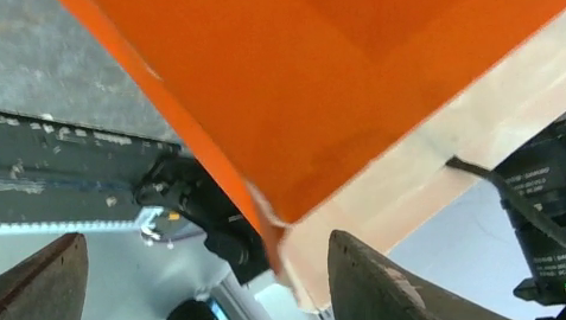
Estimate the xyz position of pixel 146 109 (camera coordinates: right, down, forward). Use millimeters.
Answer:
(-126, -47, 464)

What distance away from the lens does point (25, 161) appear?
0.402 metres

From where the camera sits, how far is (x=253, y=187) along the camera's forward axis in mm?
94

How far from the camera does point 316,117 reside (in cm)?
9.4

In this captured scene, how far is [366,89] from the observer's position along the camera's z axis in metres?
0.094

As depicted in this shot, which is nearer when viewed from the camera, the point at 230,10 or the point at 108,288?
the point at 230,10

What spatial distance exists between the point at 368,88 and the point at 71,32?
0.314 metres

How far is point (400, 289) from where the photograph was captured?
101 millimetres

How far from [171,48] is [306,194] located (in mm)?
42

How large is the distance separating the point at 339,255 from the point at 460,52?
0.063 m

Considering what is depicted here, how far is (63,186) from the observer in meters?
0.455

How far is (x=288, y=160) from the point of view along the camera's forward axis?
0.093 metres

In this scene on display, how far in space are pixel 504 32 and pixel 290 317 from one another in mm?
486

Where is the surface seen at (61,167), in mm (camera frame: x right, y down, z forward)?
(-199, 7, 438)

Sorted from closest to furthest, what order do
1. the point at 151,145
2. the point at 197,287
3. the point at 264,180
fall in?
the point at 264,180 < the point at 151,145 < the point at 197,287

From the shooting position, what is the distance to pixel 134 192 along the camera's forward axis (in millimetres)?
537

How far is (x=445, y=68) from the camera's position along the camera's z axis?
9.4 centimetres

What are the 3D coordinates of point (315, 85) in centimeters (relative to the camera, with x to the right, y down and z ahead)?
(0.5, -1.3, 9.6)

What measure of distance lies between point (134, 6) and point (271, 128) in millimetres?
42

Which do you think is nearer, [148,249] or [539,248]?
[539,248]

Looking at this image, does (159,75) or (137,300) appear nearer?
(159,75)

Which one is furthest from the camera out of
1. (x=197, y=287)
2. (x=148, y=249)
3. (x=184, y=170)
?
(x=197, y=287)

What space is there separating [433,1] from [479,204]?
0.728 m
